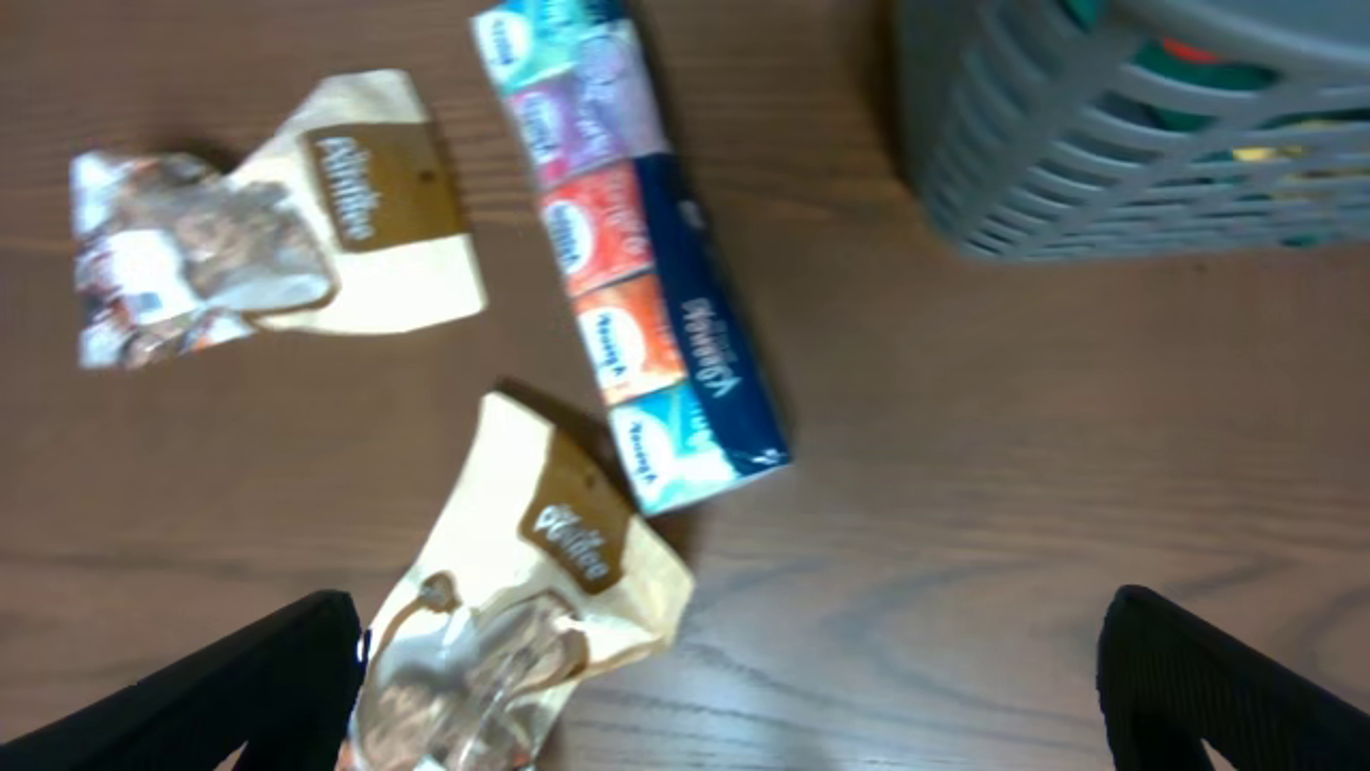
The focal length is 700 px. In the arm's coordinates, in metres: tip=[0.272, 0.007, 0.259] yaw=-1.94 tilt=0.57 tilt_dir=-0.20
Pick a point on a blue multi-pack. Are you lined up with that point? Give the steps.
Blue multi-pack: pixel (645, 279)
Spot straight below the gripper: (743, 507)
Gap right in the picture ≈ -0.042 m
Gap up in the picture ≈ 0.106 m
Picture right, in the arm's axes = (cos(yaw), sin(yaw)) = (cos(-1.94), sin(-1.94)) = (-0.361, -0.933)
Picture up, in the arm's axes = (-sin(yaw), cos(yaw)) = (0.933, -0.361)
Move = gap right × picture right + gap up × picture up = -0.042 × (-0.361, -0.933) + 0.106 × (0.933, -0.361) = (0.114, 0.001) m
Goal = tip + move = (0.272, 0.007) + (0.114, 0.001) = (0.386, 0.008) m
Length of the move = √(0.114² + 0.001²) = 0.114 m
Lined up (within 0.02 m)? 0.114 ≥ 0.02, so no
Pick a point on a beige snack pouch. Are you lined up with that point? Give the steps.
Beige snack pouch: pixel (525, 622)
Spot straight below the gripper: (743, 507)
Gap right in the picture ≈ -0.106 m
Gap up in the picture ≈ -0.056 m
Picture right, in the arm's axes = (cos(yaw), sin(yaw)) = (cos(-1.94), sin(-1.94)) = (-0.361, -0.933)
Picture up, in the arm's axes = (-sin(yaw), cos(yaw)) = (0.933, -0.361)
Move = gap right × picture right + gap up × picture up = -0.106 × (-0.361, -0.933) + (-0.056) × (0.933, -0.361) = (-0.014, 0.119) m
Goal = tip + move = (0.272, 0.007) + (-0.014, 0.119) = (0.258, 0.126) m
Length of the move = √((-0.014)² + 0.119²) = 0.120 m
Lined up (within 0.02 m)? 0.120 ≥ 0.02, so no
